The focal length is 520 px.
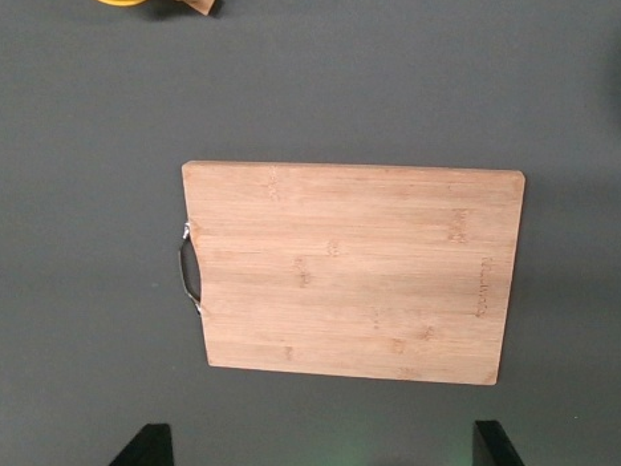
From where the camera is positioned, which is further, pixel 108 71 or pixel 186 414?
pixel 186 414

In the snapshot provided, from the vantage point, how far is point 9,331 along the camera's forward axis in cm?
64.9

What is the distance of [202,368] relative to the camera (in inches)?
24.34

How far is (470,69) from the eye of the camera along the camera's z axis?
1.485 feet

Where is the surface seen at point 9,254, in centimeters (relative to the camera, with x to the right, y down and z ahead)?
(-33.8, 2.5, 60.9)

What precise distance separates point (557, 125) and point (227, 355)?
1.389 ft

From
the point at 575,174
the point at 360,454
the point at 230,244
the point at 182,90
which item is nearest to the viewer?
the point at 575,174

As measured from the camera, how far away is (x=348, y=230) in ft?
1.68

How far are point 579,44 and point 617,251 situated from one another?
20.1cm

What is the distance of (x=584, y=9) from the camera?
420mm

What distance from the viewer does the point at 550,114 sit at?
0.45 metres

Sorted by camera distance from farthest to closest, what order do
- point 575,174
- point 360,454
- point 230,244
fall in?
point 360,454 → point 230,244 → point 575,174

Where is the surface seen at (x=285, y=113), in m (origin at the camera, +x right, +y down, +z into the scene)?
(-0.022, -0.112, 0.497)

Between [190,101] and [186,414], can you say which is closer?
[190,101]

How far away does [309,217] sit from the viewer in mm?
515

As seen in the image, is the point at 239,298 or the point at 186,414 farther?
the point at 186,414

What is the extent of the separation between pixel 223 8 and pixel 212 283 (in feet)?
0.89

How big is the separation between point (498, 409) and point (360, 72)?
1.311 feet

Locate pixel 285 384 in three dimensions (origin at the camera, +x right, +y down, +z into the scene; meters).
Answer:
(-0.029, 0.179, 0.605)

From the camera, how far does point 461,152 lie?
477 millimetres

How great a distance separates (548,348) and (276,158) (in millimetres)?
351

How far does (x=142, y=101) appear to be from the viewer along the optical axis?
519mm

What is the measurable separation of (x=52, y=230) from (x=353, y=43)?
381 mm
